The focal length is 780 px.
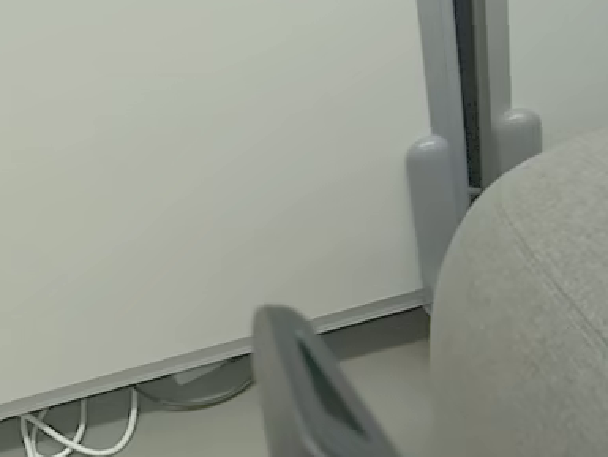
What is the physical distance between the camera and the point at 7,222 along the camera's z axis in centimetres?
67.7

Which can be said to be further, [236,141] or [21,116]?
[236,141]

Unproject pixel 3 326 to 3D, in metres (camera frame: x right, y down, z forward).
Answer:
(-0.297, 0.097, 0.724)

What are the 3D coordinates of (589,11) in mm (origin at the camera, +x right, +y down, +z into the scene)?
(232, -180, 734)

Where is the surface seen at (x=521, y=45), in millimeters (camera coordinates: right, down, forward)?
(179, -156, 735)

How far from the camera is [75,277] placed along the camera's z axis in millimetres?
720

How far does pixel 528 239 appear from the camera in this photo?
0.42 m

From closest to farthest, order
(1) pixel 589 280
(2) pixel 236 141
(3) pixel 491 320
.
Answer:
1. (1) pixel 589 280
2. (3) pixel 491 320
3. (2) pixel 236 141

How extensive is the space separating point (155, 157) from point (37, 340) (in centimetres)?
23.1

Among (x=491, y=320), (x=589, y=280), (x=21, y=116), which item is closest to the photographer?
(x=589, y=280)

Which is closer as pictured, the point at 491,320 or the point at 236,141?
the point at 491,320

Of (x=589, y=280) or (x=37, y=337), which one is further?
(x=37, y=337)

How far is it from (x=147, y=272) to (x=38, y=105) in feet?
0.64

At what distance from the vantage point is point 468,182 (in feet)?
2.63

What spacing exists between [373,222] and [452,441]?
12.26 inches

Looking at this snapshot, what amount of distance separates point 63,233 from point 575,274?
46.2 cm

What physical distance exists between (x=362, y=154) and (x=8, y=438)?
50.5cm

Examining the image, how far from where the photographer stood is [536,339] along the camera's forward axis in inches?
15.12

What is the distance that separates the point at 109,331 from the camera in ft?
2.49

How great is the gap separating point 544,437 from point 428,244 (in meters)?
0.45

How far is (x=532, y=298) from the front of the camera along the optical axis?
0.40m

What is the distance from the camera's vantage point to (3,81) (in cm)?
61.9

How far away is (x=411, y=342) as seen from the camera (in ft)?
2.94
